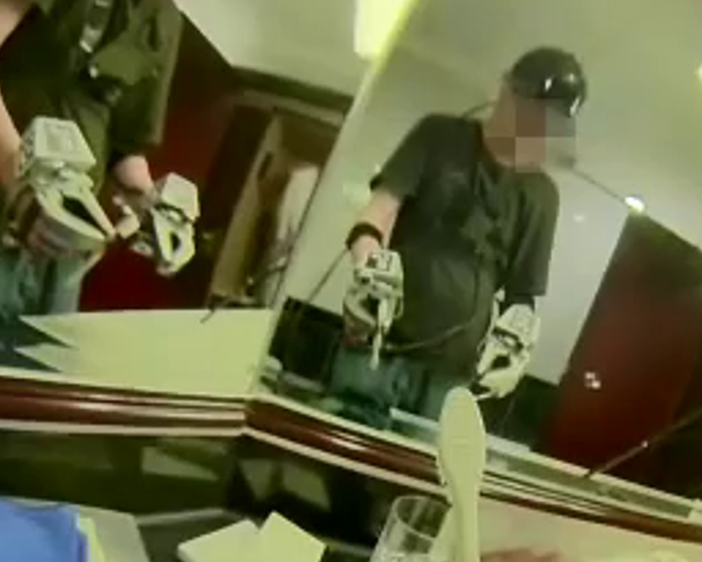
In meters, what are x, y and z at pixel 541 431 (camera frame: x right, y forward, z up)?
(0.903, 1.746, -0.716)

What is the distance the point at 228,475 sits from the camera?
15.75 inches

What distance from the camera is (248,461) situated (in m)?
0.40

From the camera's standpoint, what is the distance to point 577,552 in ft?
1.25

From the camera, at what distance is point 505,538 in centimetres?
38.8

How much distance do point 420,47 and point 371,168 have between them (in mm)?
619

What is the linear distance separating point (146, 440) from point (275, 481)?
0.14m

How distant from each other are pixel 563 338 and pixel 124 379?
75.18 inches

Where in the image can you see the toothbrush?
[462, 505]

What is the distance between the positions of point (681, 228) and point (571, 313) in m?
0.79

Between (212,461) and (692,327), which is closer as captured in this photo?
(212,461)

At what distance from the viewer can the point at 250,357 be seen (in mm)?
398

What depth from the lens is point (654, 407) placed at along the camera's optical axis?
5.485 feet

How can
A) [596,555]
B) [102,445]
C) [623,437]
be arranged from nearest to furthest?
[102,445] → [596,555] → [623,437]

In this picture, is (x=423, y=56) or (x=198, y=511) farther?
(x=423, y=56)

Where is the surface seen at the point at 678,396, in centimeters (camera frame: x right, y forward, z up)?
(170.3, 166.2, -55.0)

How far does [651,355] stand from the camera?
1.69 metres

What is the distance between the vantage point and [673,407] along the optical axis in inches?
65.46
